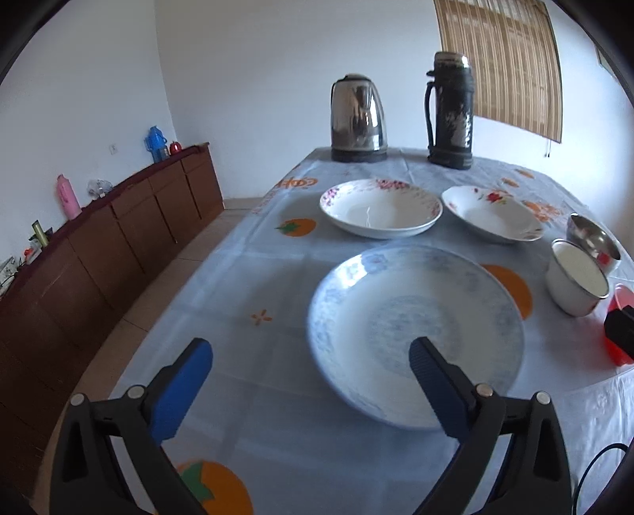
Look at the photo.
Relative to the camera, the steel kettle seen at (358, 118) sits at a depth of 52 cm.
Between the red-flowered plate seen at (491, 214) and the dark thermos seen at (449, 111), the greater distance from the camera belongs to the dark thermos.
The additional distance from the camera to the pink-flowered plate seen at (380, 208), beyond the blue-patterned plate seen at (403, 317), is 17 cm.
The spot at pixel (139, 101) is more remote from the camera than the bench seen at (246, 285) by 120 cm.
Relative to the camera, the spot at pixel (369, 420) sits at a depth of 14 cm.
